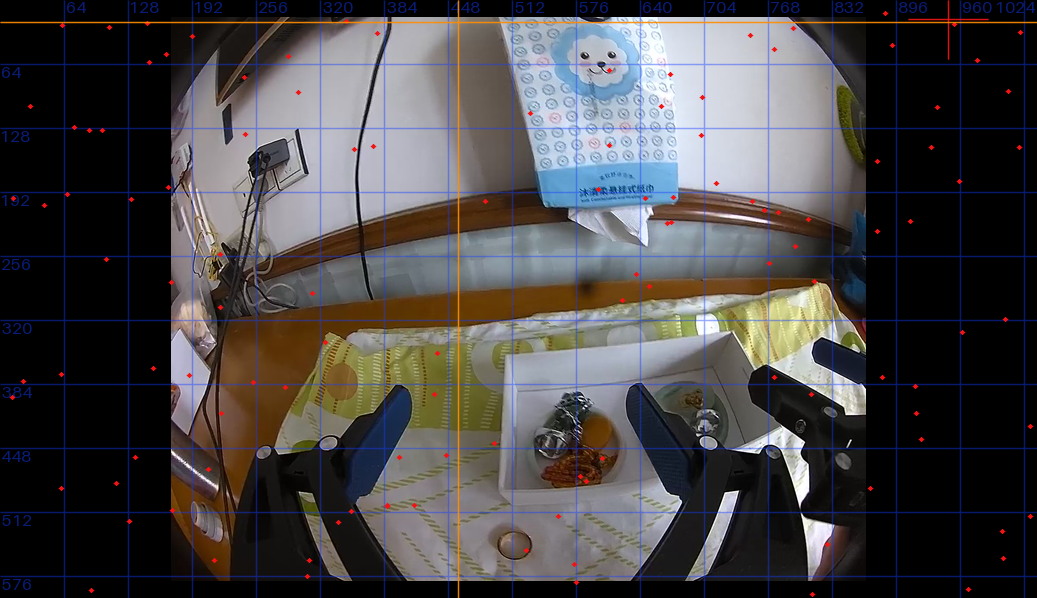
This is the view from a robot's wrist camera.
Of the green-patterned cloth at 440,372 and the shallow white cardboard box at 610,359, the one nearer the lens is the shallow white cardboard box.
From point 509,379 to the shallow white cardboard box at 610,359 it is 2.9 inches.
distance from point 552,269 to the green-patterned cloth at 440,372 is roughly 9.2 inches
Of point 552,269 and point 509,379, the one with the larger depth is point 552,269.
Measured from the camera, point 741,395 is 5.8 inches away.
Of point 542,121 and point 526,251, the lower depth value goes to point 542,121.
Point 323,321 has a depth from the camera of 13.6 inches.
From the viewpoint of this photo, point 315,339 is 12.3 inches away.
